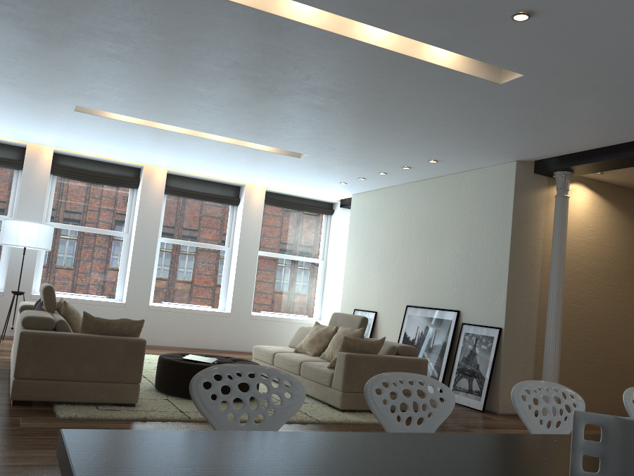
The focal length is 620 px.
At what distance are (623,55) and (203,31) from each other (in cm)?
302

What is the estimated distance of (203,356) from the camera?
627 cm

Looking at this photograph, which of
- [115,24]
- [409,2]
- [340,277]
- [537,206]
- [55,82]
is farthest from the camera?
[340,277]

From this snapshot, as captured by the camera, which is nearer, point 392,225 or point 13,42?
point 13,42

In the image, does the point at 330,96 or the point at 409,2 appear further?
the point at 330,96

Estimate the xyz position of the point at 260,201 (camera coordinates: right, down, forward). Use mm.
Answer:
(-1048, -666, 11433)

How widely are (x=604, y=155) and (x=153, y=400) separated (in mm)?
5284

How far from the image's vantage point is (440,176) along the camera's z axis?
8.89 meters

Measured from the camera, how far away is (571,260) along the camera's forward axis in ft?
25.9

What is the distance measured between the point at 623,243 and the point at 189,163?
21.0 feet

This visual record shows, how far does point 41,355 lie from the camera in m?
4.95

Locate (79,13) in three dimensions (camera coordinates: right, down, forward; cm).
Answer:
(-176, -167, 458)

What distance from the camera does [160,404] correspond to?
18.0ft

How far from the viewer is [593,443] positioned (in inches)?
59.2

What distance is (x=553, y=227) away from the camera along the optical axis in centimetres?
749

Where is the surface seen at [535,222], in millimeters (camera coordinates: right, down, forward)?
(2655, -185, 7660)

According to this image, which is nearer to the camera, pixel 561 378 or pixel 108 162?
pixel 561 378

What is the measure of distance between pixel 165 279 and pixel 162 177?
1.79 metres

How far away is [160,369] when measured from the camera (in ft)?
20.1

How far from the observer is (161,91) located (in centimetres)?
628

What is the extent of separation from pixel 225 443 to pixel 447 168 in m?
7.31

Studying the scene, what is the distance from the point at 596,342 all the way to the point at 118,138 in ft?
22.6

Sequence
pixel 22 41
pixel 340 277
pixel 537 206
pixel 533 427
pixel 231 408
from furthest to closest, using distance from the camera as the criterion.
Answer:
1. pixel 340 277
2. pixel 537 206
3. pixel 22 41
4. pixel 533 427
5. pixel 231 408
